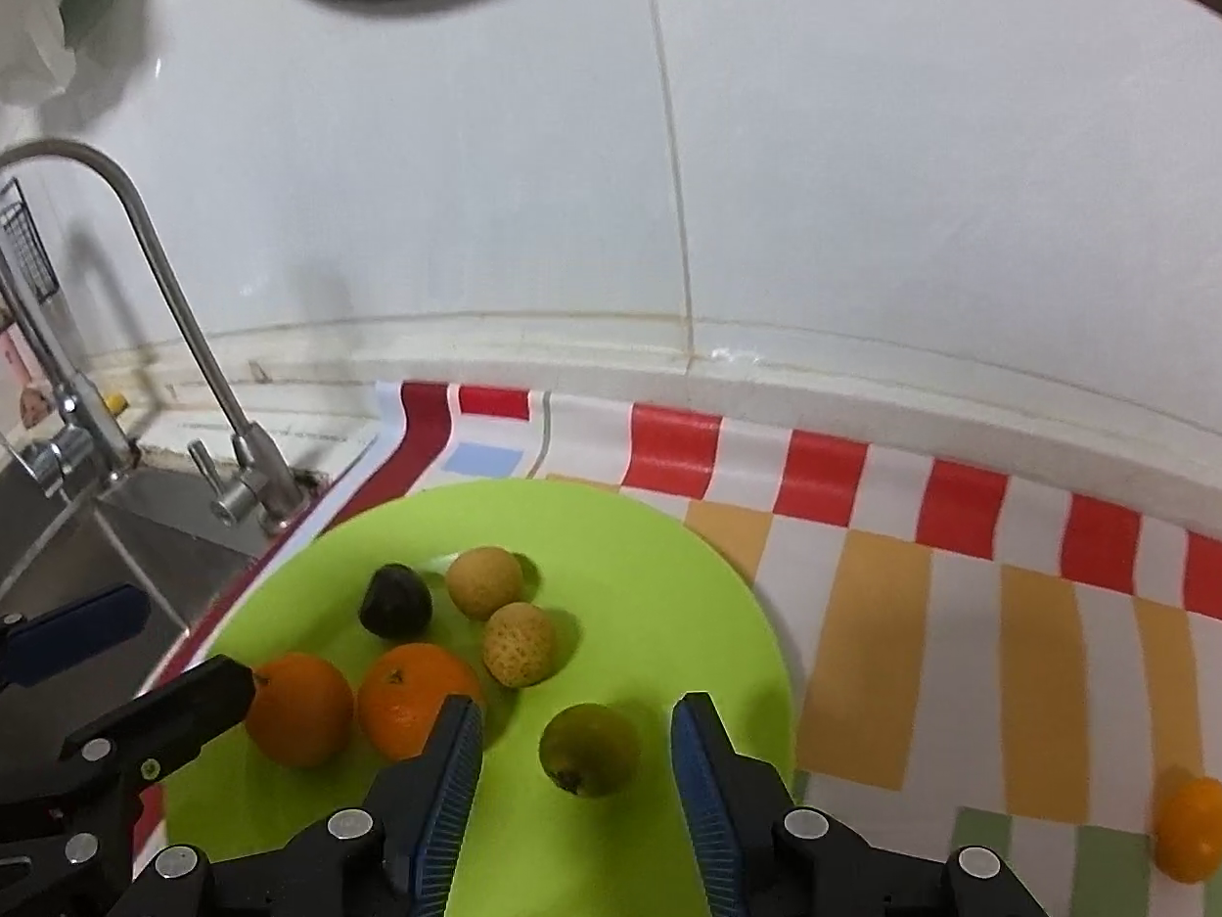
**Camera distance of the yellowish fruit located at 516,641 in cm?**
18.7 centimetres

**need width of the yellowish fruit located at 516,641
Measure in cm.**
2.3 centimetres

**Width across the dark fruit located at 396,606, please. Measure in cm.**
2.6 centimetres

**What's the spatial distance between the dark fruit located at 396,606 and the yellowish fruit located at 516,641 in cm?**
5.2 centimetres

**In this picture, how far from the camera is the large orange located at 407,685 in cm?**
16.9 centimetres

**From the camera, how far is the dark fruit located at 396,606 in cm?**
21.0 centimetres

